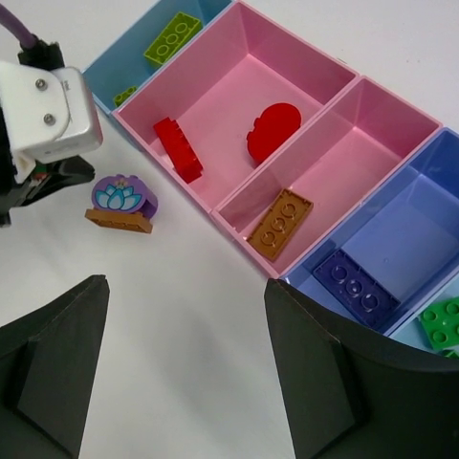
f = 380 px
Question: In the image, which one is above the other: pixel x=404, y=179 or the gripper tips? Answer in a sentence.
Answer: In the image, pixel x=404, y=179 is above the gripper tips.

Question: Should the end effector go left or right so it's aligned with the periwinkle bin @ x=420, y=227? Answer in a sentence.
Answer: Horizontally, the periwinkle bin @ x=420, y=227 is offset from the gripper to the right.

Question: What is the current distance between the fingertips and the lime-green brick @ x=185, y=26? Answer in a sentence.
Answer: Measured from the fingertips, the lime-green brick @ x=185, y=26 is 35 cm away.

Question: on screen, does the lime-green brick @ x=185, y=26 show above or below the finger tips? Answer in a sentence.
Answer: In the image, the lime-green brick @ x=185, y=26 is above the finger tips.

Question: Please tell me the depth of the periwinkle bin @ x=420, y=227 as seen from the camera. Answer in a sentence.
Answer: The picture puts the periwinkle bin @ x=420, y=227 at a depth of 32 cm.

